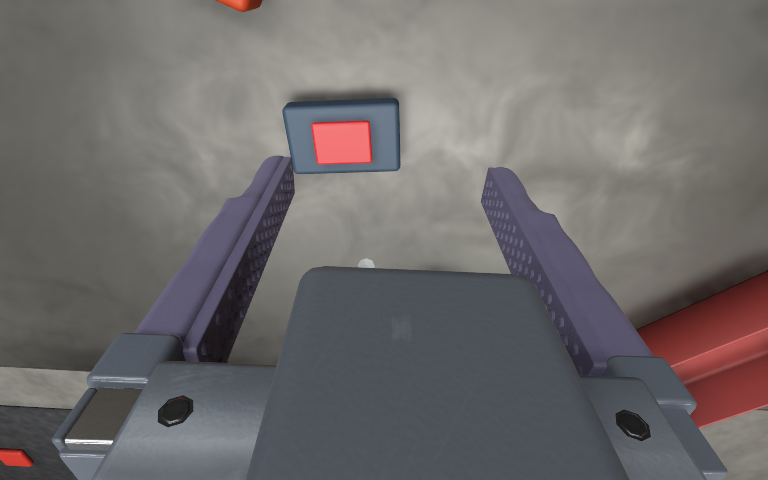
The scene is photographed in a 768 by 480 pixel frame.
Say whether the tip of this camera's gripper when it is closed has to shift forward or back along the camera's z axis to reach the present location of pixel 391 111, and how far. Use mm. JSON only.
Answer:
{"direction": "forward", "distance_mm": 95}

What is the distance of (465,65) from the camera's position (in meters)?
0.261

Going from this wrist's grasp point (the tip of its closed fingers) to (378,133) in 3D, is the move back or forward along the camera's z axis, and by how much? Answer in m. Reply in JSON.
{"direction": "forward", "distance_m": 0.103}

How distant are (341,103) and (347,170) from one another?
1.85 inches

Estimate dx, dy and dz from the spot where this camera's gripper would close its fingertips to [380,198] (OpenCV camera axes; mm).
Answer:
(-5, -8, 152)

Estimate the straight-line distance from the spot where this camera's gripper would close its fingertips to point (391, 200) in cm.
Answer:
15.3

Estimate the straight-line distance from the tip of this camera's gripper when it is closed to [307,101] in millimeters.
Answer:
139

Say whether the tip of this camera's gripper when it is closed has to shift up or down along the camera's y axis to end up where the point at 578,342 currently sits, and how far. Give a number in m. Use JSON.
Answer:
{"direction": "down", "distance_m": 0.049}

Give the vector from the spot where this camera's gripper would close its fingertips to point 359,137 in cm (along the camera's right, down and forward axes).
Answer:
(-1.9, -4.4, 10.0)

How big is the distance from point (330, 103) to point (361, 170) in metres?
0.051

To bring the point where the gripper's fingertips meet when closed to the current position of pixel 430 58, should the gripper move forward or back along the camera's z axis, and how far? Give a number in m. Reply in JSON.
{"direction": "forward", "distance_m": 0.092}

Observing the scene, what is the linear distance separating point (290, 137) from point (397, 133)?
75 millimetres

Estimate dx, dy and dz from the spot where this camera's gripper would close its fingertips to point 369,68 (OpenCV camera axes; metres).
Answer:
(-0.012, -0.090, 0.097)

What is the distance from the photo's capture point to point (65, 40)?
10.16 inches

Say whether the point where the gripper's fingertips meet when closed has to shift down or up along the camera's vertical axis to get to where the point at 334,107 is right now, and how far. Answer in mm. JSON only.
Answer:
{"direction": "up", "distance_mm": 63}

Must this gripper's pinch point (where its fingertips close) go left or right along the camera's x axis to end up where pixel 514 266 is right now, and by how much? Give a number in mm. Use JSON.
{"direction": "right", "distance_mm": 40}

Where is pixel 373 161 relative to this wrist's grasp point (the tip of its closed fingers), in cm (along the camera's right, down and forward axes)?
(-1.0, -3.1, 11.5)

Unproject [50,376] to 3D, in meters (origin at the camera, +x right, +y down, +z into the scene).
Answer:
(-1.608, 0.658, 1.883)

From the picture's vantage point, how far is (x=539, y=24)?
246 millimetres

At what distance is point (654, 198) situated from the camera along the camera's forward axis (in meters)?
0.313
